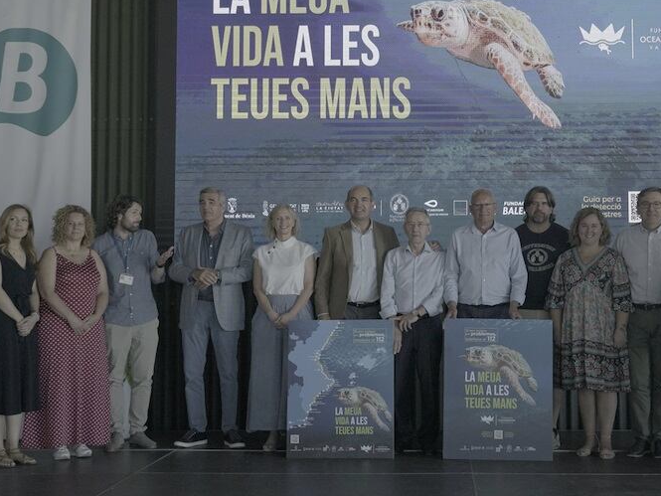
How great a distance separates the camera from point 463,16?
648cm

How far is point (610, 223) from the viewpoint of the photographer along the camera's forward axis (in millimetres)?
6294

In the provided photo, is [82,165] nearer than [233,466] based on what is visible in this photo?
No

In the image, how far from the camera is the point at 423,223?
546 cm

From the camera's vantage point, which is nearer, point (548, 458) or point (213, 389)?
point (548, 458)

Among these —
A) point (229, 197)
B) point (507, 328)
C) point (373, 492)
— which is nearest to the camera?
point (373, 492)

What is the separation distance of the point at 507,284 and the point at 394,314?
0.69m

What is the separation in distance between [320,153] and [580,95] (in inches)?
73.2

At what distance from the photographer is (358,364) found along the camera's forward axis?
212 inches

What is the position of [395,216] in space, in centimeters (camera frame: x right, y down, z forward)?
(45, -22, 647)

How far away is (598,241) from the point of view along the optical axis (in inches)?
209

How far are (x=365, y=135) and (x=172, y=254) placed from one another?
1550 mm

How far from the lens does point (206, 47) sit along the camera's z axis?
6684 mm

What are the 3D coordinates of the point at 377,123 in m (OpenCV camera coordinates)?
(0.33, -0.87, 6.51)

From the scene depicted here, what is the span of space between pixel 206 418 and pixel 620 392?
2708mm

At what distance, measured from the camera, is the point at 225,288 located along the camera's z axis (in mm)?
5984

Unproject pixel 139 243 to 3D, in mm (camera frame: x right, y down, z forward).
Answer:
(-1207, -33, 6096)

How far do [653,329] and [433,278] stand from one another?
4.26ft

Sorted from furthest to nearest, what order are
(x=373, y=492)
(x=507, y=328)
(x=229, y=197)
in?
(x=229, y=197), (x=507, y=328), (x=373, y=492)

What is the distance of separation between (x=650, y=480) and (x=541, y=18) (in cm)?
331

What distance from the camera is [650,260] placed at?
5249 mm

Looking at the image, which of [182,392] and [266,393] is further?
[182,392]

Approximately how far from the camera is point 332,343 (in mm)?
5422
